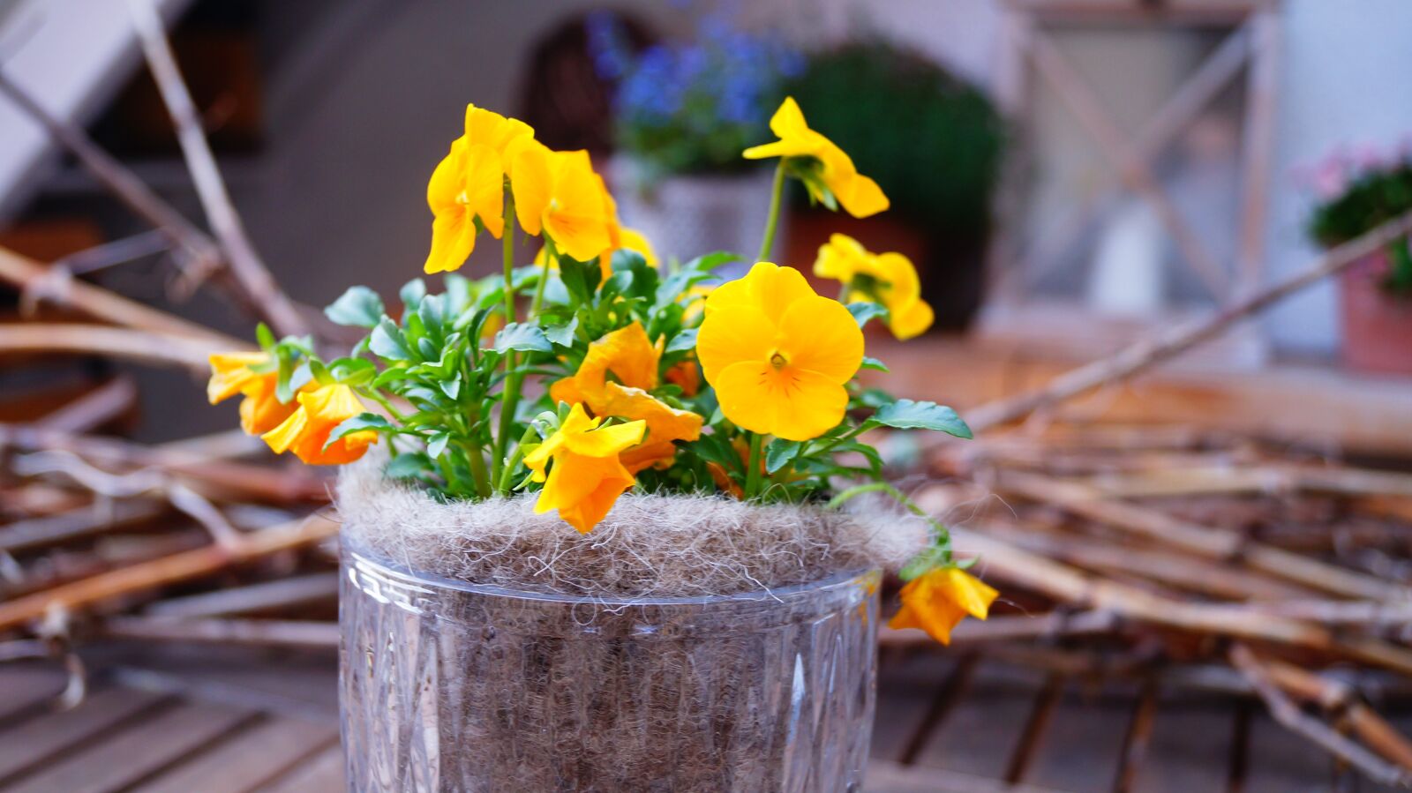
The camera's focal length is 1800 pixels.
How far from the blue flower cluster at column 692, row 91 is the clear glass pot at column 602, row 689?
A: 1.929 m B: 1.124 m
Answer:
B
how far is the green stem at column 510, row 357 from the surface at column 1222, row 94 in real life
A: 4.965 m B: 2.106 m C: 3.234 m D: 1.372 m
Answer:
D
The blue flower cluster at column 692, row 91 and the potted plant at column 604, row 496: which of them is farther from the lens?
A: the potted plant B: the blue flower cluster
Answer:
B
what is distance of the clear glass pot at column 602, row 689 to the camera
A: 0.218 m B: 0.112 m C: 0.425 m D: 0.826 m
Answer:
C
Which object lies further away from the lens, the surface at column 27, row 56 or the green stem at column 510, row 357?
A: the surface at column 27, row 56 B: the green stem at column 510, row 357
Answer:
A
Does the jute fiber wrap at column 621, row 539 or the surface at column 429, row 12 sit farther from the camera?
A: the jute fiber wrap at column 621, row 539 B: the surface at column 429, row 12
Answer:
B
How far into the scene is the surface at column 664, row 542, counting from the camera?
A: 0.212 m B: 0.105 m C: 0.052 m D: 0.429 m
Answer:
D
